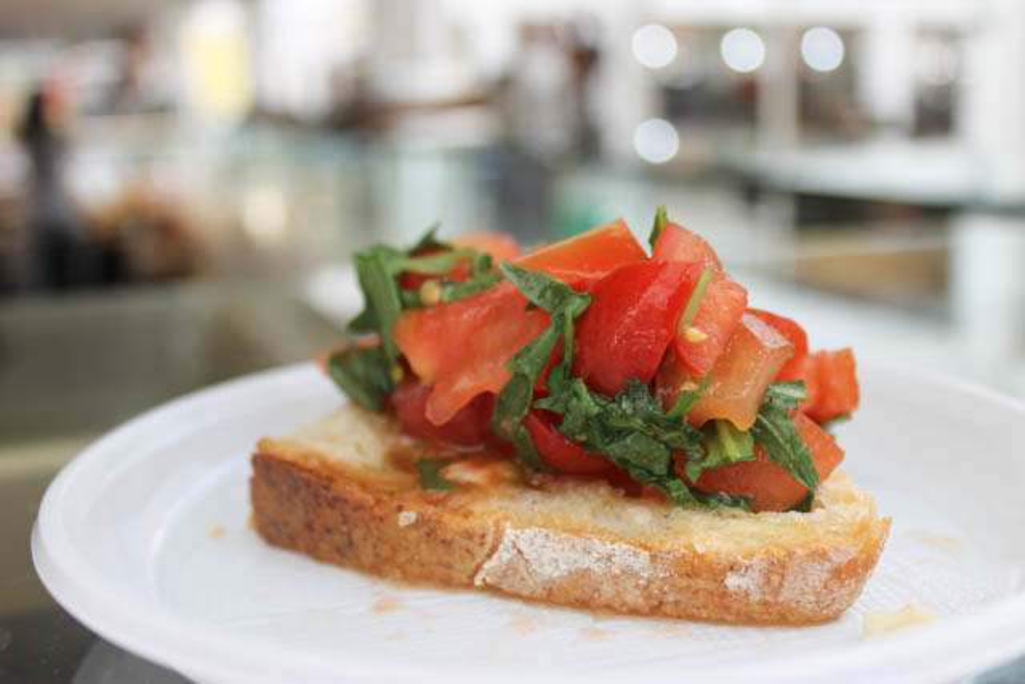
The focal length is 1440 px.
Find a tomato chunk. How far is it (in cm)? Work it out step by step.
Pixel: (466, 345)
Edges: (418, 377), (526, 305)
Size in pixels = √((526 − 418)² + (377 − 305)²) = 130 px
Real size ≈ 2.6 cm
Depth = focal length × real size ÷ size in pixels = 1440 × 2.6 ÷ 130 = 28.8 cm
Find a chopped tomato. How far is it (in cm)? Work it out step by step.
Pixel: (774, 474)
Edges: (703, 490), (838, 447)
Size in pixels = √((838 − 703)² + (490 − 447)²) = 142 px
Real size ≈ 2.7 cm
Depth = focal length × real size ÷ size in pixels = 1440 × 2.7 ÷ 142 = 27.4 cm
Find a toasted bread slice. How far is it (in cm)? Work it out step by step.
Pixel: (558, 531)
Edges: (250, 482), (865, 579)
Size in pixels = √((865 − 250)² + (579 − 482)²) = 623 px
Real size ≈ 12.0 cm
Depth = focal length × real size ÷ size in pixels = 1440 × 12.0 ÷ 623 = 27.7 cm
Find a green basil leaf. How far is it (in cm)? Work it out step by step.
Pixel: (785, 444)
Edges: (761, 406), (814, 492)
Size in pixels = √((814 − 761)² + (492 − 406)²) = 101 px
Real size ≈ 1.9 cm
Depth = focal length × real size ÷ size in pixels = 1440 × 1.9 ÷ 101 = 27.1 cm
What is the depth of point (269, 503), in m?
0.297
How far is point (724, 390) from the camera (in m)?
0.266
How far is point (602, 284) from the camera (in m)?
0.279
